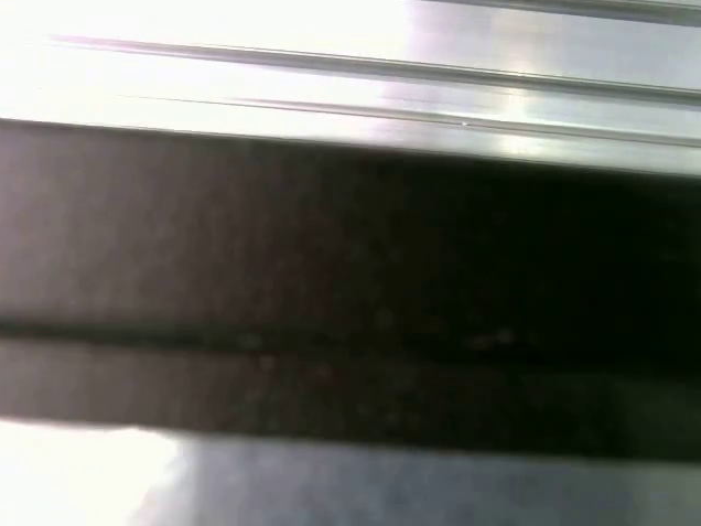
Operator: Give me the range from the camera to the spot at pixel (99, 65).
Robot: ~19.0 cm
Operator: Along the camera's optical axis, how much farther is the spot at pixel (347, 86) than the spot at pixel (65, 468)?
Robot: ~4.5 cm
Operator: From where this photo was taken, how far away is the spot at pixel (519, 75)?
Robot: ~19.8 cm
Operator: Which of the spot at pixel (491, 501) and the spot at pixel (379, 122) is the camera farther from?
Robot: The spot at pixel (379, 122)
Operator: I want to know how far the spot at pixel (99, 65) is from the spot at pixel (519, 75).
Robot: ~18.7 cm
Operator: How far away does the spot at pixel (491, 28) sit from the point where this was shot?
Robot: ~19.9 cm
